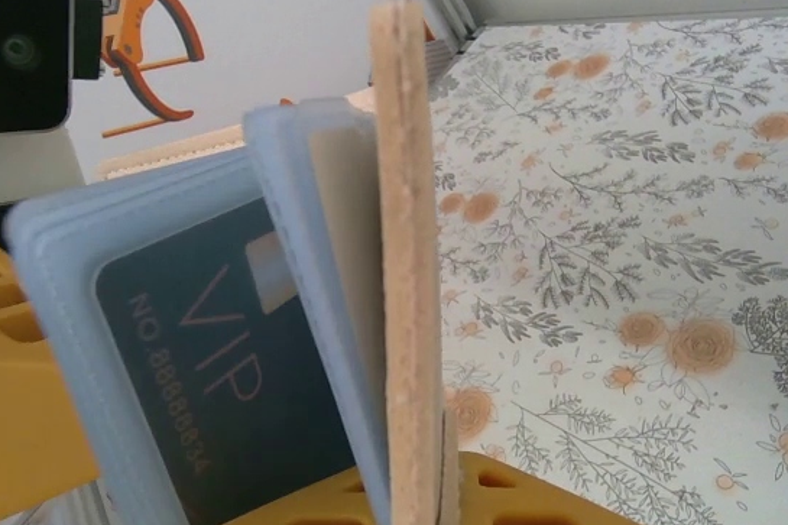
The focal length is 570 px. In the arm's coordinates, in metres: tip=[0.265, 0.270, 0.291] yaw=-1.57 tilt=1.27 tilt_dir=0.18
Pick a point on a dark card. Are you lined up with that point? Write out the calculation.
Dark card: at (229, 366)
Going straight down, the gripper lands: below the picture
Gap right in the picture ≈ -0.014 m
Gap up in the picture ≈ 0.008 m
Picture right, in the arm's axes = (cos(yaw), sin(yaw)) = (cos(-1.57), sin(-1.57)) = (0.001, -1.000)
Picture up, in the arm's axes = (-sin(yaw), cos(yaw)) = (1.000, 0.001)
Move = gap right × picture right + gap up × picture up = -0.014 × (0.001, -1.000) + 0.008 × (1.000, 0.001) = (0.008, 0.014) m
Target = tip + move = (0.265, 0.270) + (0.008, 0.014) = (0.273, 0.284) m
Length of the move = √(0.008² + 0.014²) = 0.016 m
Lined up (within 0.02 m)? 0.016 < 0.02, so yes
